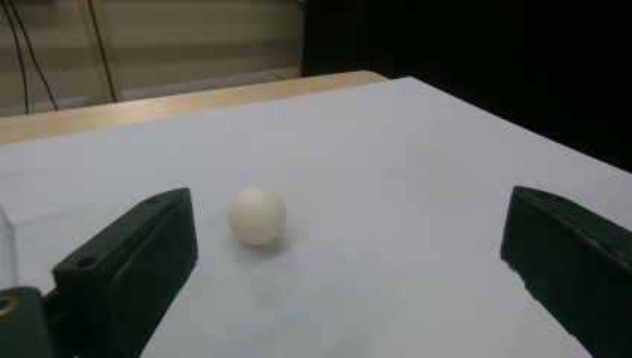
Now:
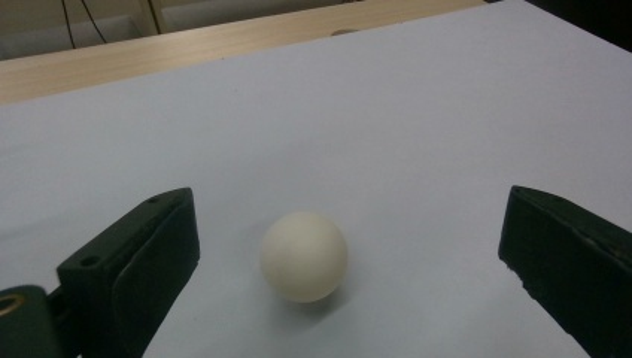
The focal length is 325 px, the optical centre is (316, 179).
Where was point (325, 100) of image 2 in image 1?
[271, 138]
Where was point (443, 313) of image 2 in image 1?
[353, 254]
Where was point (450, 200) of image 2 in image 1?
[359, 194]
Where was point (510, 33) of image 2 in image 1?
[404, 98]
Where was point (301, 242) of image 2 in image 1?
[255, 200]
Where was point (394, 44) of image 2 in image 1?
[321, 104]
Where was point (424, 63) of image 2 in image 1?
[342, 115]
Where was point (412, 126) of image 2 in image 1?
[333, 152]
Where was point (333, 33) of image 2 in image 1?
[276, 98]
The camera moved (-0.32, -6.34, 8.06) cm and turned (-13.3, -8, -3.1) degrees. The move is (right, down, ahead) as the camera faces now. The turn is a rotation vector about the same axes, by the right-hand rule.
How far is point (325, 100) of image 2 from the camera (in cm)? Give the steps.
Match in image 1: (271, 138)
Lens distortion: small
Corrected for the turn = (271, 138) rotated by (13.3, 8, 3.1) degrees = (320, 57)
Parallax in y = 57 − 100 = -43 px
Pixels from centre = 57 − 179 = -122 px
Depth = (focal length × move down − pixels from centre × move ahead) / parallax = (325 × (-6.34) − (-122) × 8.06) / (-43) = (-2060.5 − (-983.32)) / (-43) = -1077.18 / (-43) = 25.1 cm
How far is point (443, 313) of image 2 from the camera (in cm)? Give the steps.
Match in image 1: (353, 254)
Lens distortion: small
Corrected for the turn = (353, 254) rotated by (13.3, 8, 3.1) degrees = (396, 181)
Parallax in y = 181 − 313 = -132 px
Pixels from centre = 181 − 179 = 2 px
Depth = (focal length × move down − pixels from centre × move ahead) / parallax = (325 × (-6.34) − 2 × 8.06) / (-132) = (-2060.5 − 16.12) / (-132) = -2076.62 / (-132) = 15.7 cm
